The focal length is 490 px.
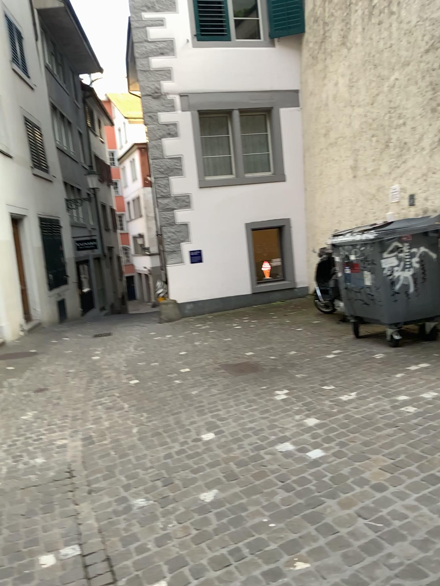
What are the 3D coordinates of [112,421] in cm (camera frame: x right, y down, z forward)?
(-93, 117, 425)

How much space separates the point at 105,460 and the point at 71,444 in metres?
0.50

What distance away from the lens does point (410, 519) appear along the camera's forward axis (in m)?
2.21

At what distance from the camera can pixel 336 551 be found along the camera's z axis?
6.89ft

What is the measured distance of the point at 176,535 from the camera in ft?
7.97

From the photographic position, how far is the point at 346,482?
260 cm

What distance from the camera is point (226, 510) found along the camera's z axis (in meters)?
2.56

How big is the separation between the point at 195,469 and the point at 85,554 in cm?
86

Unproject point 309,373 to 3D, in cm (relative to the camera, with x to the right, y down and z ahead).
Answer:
(87, 84, 472)

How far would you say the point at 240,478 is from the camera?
2871mm

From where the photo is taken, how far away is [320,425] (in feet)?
11.2

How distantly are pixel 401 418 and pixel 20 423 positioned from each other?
3189 mm

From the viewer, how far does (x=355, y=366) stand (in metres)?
4.64

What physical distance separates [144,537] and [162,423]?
1.56 meters

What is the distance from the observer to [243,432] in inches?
140

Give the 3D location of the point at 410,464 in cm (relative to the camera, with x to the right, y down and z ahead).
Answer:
(105, 98, 267)
